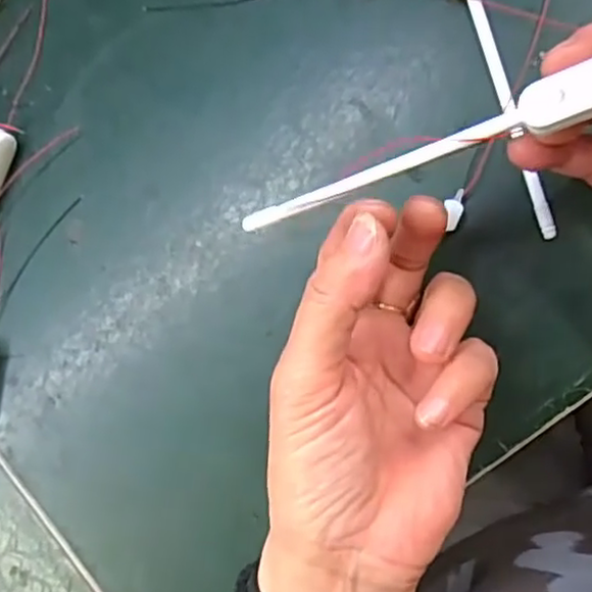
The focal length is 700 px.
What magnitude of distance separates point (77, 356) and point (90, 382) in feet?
0.045

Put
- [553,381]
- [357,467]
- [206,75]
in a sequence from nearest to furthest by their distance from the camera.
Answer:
[357,467] → [553,381] → [206,75]

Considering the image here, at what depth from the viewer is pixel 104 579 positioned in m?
0.331

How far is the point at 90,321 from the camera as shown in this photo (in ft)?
1.104

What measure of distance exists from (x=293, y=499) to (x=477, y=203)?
0.470 feet

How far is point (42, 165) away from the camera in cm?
33.6

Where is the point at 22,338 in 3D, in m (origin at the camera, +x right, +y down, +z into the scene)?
(-0.129, 0.021, 0.343)

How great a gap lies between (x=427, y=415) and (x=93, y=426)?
177 mm

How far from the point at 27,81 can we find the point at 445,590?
32.7 cm

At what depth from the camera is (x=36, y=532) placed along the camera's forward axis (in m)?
0.340

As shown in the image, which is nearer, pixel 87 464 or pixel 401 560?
pixel 401 560

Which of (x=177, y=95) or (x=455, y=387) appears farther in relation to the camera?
(x=177, y=95)

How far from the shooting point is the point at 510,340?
0.948ft

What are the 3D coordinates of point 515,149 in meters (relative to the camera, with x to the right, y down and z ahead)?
(0.074, -0.048, 0.235)

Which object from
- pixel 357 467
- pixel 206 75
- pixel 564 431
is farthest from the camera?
pixel 564 431

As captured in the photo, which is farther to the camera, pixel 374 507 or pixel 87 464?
pixel 87 464

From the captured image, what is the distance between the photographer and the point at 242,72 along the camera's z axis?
1.051 ft

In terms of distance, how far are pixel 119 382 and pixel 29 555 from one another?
97 millimetres

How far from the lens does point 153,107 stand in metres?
0.325

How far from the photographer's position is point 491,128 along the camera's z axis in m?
0.224

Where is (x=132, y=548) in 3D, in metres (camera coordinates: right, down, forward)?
(-0.079, 0.122, 0.335)

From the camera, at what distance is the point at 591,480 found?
17.69 inches

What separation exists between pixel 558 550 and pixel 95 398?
0.234 meters
